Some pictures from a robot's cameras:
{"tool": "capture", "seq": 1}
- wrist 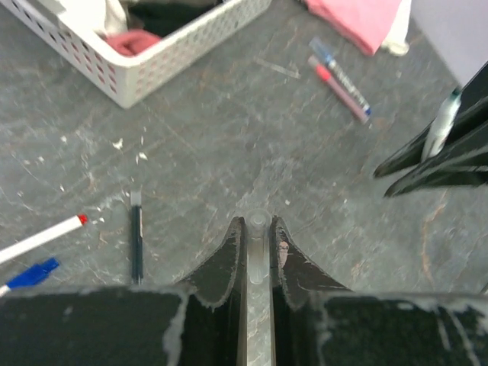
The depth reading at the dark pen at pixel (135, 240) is 29.4 cm.
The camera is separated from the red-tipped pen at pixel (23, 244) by 26.3 cm.
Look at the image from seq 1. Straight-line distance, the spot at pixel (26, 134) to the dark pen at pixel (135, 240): 13.6 cm.
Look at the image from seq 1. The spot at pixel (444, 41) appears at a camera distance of 61.1 cm.
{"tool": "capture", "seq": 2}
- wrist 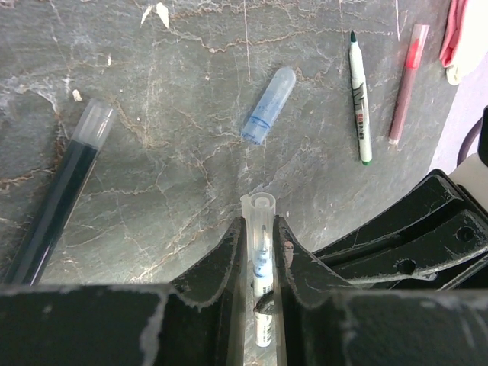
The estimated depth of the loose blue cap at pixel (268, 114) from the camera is 16.8 cm.
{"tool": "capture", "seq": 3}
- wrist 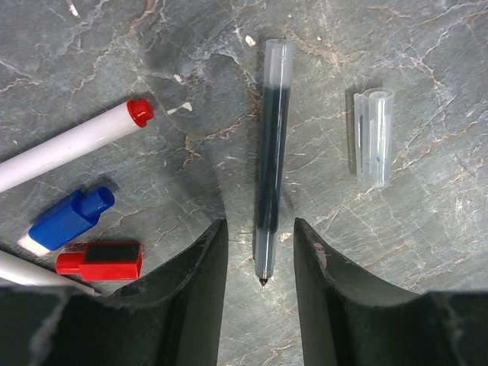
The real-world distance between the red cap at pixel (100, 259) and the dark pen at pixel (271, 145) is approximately 8.8 cm.
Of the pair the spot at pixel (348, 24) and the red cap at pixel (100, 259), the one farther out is the red cap at pixel (100, 259).
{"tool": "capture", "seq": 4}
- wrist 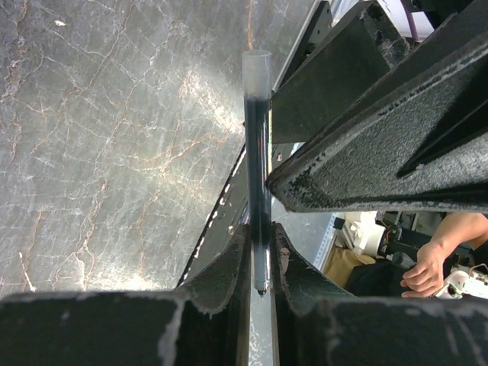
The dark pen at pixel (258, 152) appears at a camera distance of 12.0 cm.
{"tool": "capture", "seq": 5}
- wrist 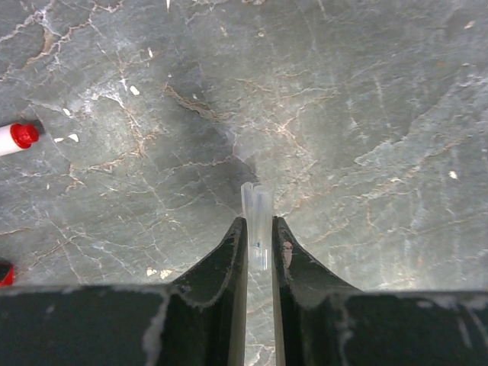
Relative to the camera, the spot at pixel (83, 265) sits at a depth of 16.2 cm.
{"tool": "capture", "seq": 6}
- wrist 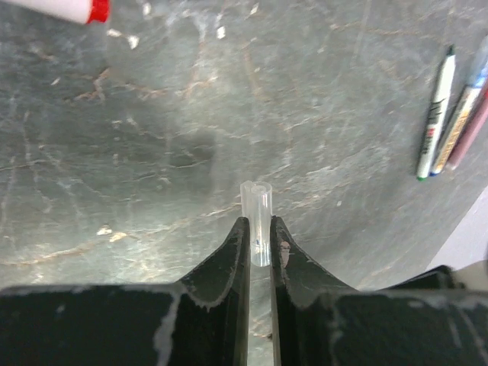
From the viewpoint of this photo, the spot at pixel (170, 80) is 11.8 cm away.
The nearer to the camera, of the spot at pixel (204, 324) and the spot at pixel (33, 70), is the spot at pixel (204, 324).
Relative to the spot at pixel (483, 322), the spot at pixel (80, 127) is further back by 7.9 cm.
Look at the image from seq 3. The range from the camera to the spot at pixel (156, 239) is 15.4 cm.
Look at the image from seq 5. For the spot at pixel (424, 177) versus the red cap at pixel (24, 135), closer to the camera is the red cap at pixel (24, 135).
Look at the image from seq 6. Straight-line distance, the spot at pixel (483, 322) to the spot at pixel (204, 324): 2.8 cm.
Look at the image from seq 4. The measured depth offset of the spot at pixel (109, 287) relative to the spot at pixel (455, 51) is 20.9 cm.
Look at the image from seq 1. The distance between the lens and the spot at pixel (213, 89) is 38.8 cm.
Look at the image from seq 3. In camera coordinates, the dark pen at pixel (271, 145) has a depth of 12.6 cm.
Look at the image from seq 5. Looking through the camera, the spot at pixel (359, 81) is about 14.4 cm away.
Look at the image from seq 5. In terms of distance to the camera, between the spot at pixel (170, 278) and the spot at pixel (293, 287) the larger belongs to the spot at pixel (170, 278).
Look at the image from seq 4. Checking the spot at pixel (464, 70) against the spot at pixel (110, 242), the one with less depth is the spot at pixel (464, 70).
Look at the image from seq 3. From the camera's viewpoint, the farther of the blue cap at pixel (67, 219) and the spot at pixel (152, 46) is the blue cap at pixel (67, 219).
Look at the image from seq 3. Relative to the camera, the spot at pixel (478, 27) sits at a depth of 11.3 cm.
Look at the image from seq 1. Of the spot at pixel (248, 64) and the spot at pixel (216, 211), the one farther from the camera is the spot at pixel (248, 64).
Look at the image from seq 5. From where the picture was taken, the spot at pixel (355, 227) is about 17.7 cm away.
